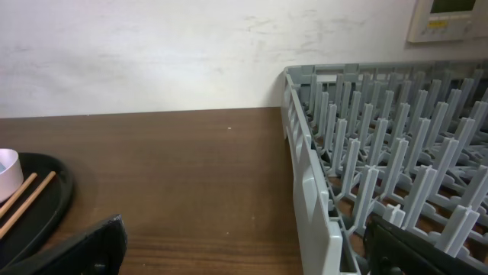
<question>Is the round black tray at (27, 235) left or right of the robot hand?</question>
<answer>Going by the photo, left.</answer>
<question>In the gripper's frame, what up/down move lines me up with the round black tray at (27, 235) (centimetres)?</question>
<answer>Move the gripper 16.9 cm down.</answer>
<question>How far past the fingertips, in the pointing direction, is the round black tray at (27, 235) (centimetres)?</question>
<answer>15.4 cm along the approach axis.</answer>
